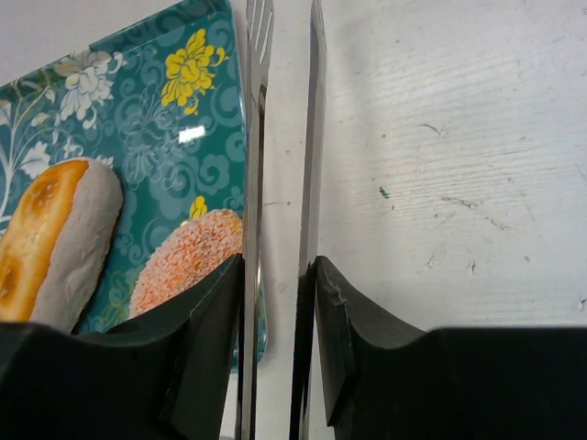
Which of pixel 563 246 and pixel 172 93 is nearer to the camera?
pixel 563 246

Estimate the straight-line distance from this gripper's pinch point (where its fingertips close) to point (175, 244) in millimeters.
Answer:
87

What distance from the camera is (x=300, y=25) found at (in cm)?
24.2

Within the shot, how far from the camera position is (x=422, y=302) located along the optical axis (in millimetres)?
203

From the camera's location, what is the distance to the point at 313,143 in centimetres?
23.4

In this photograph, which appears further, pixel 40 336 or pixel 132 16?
pixel 132 16

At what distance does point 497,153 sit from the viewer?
0.632 feet

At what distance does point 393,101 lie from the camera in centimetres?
21.6

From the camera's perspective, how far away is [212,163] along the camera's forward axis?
0.258 metres

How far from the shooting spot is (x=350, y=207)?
0.222 m

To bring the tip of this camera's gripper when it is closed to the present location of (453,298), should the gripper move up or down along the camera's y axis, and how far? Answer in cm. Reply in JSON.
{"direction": "down", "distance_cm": 2.4}

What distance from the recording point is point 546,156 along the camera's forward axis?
0.184 metres

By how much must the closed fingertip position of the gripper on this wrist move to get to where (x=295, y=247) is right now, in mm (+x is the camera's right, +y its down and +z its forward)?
(8, -2, 85)

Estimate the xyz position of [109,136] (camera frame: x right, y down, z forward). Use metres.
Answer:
(-0.155, -0.075, 0.299)

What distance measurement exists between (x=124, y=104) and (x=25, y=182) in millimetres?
137

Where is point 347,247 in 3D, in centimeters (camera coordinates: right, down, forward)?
(3.3, 1.3, 22.1)

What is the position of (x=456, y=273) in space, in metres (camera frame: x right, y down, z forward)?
(0.090, 0.027, 0.197)

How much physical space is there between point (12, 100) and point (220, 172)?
10.39 inches

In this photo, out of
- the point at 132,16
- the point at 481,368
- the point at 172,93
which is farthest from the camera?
the point at 132,16

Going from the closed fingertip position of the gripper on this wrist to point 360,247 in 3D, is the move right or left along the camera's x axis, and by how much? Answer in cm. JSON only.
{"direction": "right", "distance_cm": 4.7}

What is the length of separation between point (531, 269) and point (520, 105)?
0.286ft

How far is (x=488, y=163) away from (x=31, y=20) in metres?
0.437

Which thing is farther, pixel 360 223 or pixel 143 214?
pixel 143 214

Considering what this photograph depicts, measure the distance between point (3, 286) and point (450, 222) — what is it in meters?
0.314

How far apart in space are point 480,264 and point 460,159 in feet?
0.192

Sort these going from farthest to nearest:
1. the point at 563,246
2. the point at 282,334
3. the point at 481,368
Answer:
the point at 282,334, the point at 563,246, the point at 481,368

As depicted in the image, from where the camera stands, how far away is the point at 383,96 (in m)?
0.218
